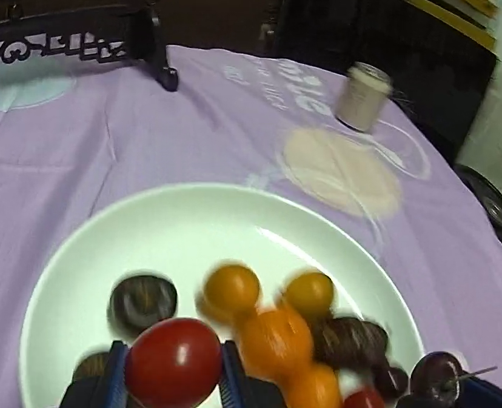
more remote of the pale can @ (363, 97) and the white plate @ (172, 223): The pale can.
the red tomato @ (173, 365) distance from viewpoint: 9.8 cm.
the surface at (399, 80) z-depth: 125.1 cm.
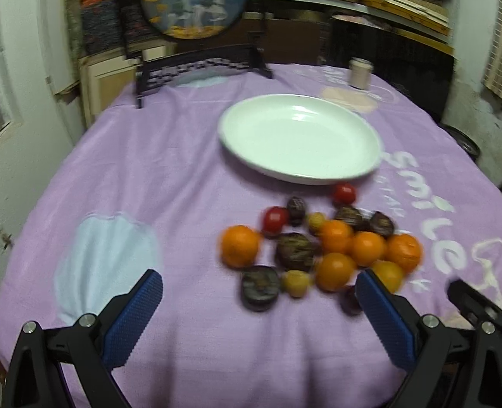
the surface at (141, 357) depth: 15.5 cm.
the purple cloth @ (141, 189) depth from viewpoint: 29.8 cm.
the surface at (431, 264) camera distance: 21.6 cm.
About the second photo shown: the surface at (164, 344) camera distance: 16.6 cm.
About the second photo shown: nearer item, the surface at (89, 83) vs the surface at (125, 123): The surface at (125, 123).
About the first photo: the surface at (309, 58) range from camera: 114.8 cm.
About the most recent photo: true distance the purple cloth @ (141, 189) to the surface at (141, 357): 21.3 cm.
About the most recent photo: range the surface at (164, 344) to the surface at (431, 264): 29.4 cm.
